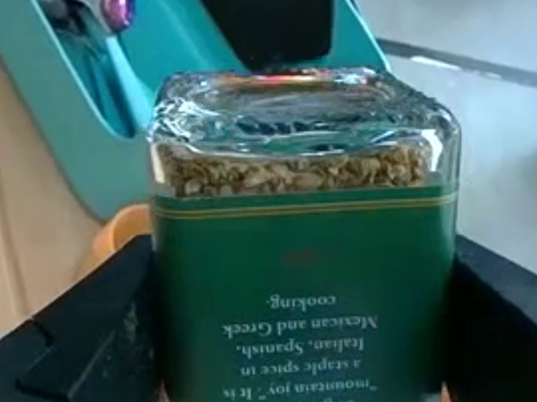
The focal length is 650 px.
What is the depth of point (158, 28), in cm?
47.5
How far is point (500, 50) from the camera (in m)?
2.97
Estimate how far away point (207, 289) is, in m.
0.08
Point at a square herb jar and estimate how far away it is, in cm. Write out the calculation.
Position in the image: (301, 305)
Opposite edges: (162, 294), (446, 294)
Size in pixels = 446 − 162 = 284 px
Real size ≈ 3.8 cm
Depth = focal length × real size ÷ size in pixels = 650 × 3.8 ÷ 284 = 8.7 cm
